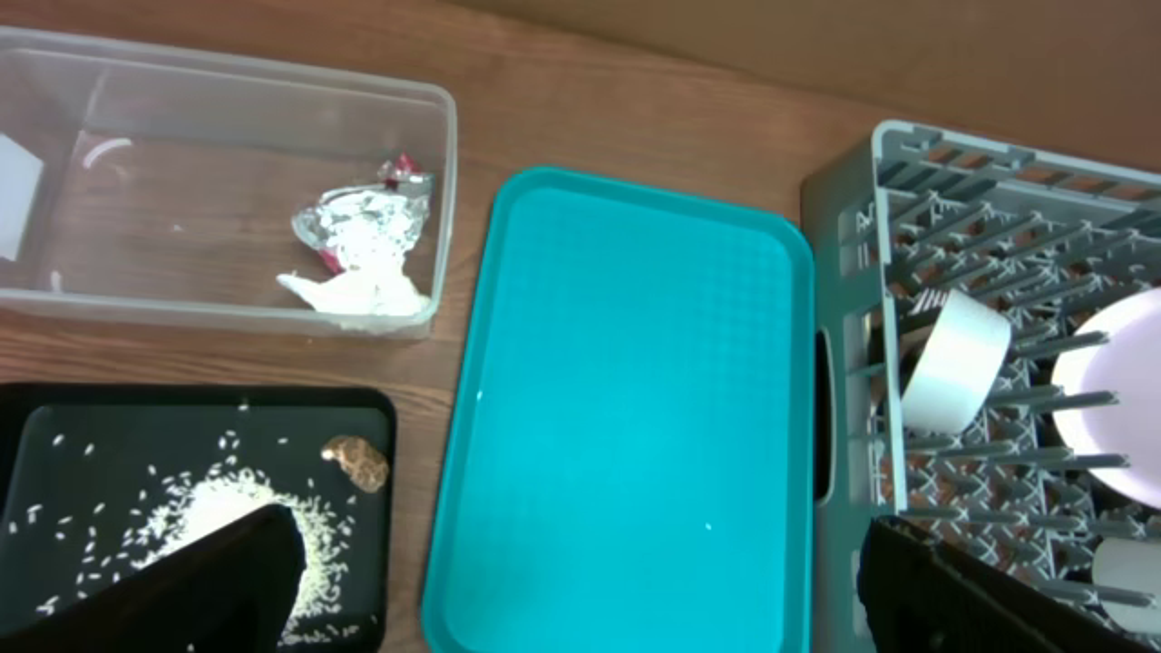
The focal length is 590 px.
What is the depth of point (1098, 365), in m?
0.518
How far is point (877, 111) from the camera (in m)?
0.641
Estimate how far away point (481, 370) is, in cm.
48.2
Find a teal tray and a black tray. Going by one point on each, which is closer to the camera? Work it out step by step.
Teal tray: pixel (623, 537), depth ≈ 46.8 cm
Black tray: pixel (151, 425), depth ≈ 42.5 cm
Depths: 42.5 < 46.8
Closer: black tray
